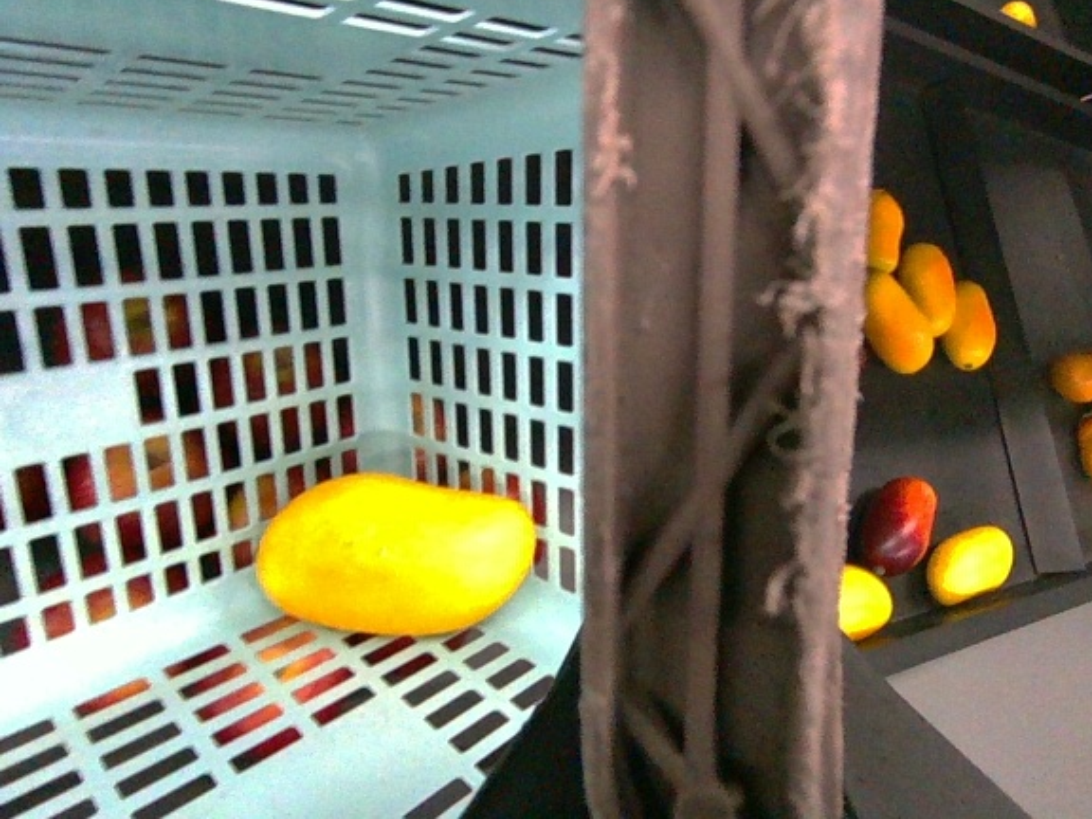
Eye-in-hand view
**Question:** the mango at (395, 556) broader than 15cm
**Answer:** nope

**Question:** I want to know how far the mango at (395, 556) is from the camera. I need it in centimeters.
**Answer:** 29.1cm

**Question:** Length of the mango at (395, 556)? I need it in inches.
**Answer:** 4.2in

